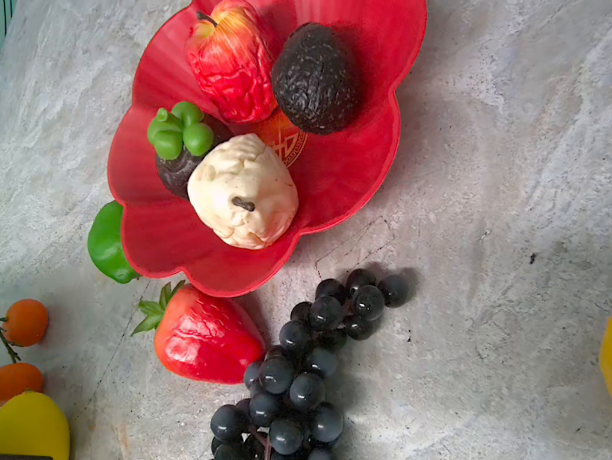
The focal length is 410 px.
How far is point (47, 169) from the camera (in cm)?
47.7
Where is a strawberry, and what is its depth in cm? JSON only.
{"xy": [207, 339], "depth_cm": 25.1}
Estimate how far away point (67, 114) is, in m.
0.48
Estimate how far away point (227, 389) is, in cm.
28.4
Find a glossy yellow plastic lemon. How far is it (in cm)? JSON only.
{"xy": [26, 427], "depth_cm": 31.8}
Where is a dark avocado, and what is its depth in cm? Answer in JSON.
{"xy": [315, 67], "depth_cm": 23.9}
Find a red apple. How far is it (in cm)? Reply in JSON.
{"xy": [227, 50], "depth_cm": 26.6}
